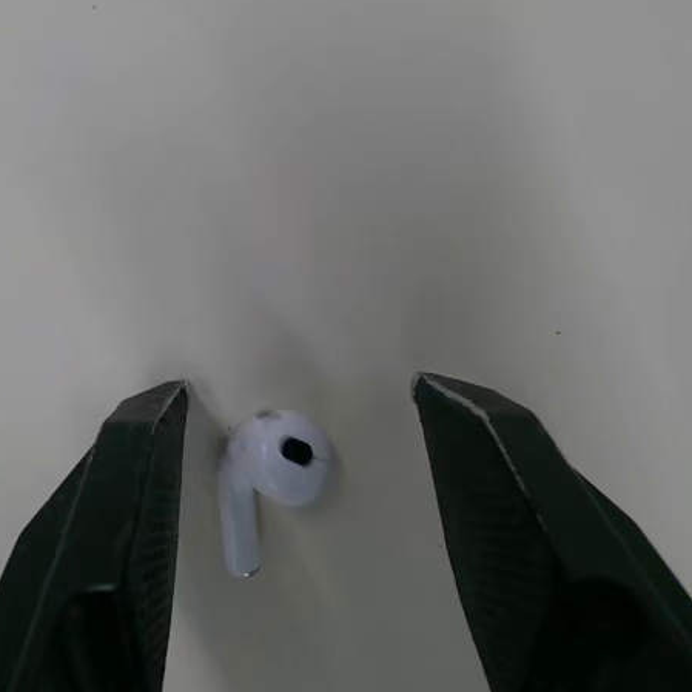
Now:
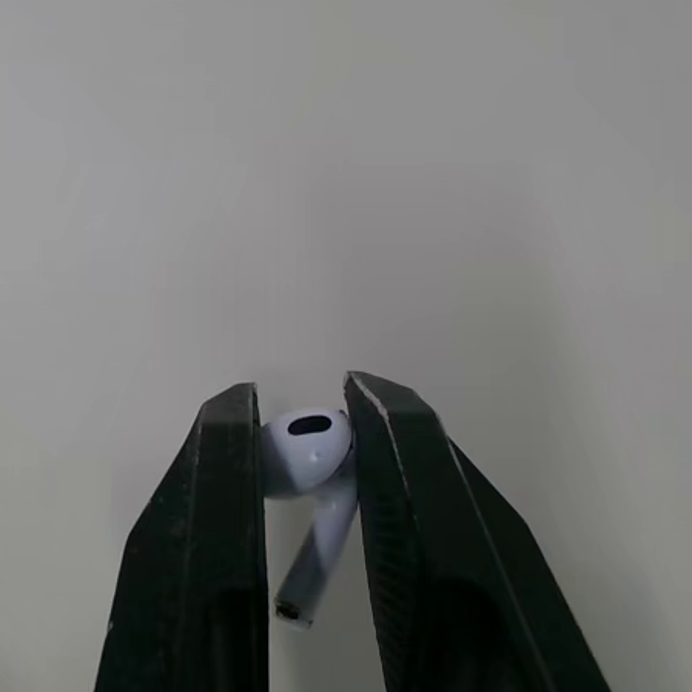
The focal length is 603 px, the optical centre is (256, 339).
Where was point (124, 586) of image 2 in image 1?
on the gripper
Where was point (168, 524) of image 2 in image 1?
on the gripper
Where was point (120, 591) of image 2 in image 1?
on the gripper
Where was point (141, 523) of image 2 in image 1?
on the gripper
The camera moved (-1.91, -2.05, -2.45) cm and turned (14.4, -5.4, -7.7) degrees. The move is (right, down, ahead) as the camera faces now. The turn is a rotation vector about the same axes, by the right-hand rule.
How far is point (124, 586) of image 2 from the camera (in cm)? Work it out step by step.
Same point in image 1: it moves with the camera, so can't triangulate
Depth by eye: about 6.3 cm
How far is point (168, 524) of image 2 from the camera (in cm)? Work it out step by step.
Same point in image 1: it moves with the camera, so can't triangulate
Depth by eye: about 6.8 cm
